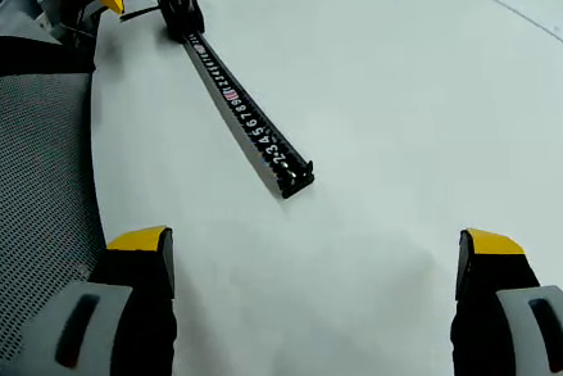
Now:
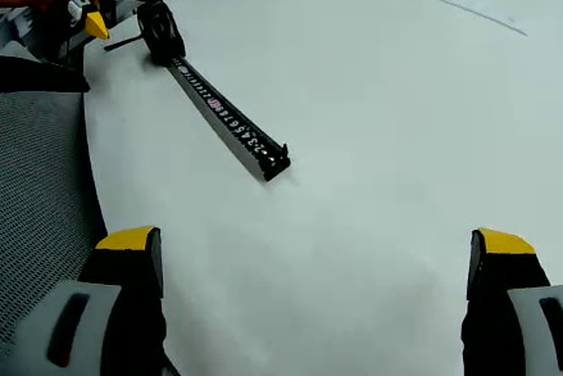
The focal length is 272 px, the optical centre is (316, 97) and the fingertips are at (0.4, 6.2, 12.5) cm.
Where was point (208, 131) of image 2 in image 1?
[220, 124]
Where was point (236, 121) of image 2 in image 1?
[254, 120]
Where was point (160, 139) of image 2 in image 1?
[168, 128]
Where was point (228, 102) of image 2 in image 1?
[247, 94]
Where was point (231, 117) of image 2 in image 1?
[249, 114]
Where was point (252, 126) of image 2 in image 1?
[272, 129]
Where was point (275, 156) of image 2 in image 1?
[297, 171]
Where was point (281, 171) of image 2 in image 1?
[301, 188]
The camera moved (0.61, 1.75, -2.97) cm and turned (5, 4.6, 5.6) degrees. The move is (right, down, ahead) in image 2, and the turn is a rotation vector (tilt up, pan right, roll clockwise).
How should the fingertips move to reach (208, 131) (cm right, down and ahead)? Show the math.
Match in image 1: (220, 124)
Lens distortion: small
Without the rotation = (220, 124) rotated by (-5, -4.6, -5.6) degrees = (198, 160)
Shift in y = 160 - 131 = 29 px
Pixels from centre = 160 - 97 = 63 px
Depth = (focal length · move down - pixels from centre · move ahead) / shift = (272 · 1.75 - 63 · (-2.97)) / 29 = (476 - (-187.11)) / 29 = 663.11 / 29 = 22.9 cm
Right of the camera ≈ -9.7 cm
Down from the camera ≈ 3.1 cm
From the fingertips = (right, down, depth) - fingertips = (-9.7, 3.1, 22.9) - (0.4, 6.2, 12.5) = (-10.1, -3.1, 10.4) cm
Between the fingers? no
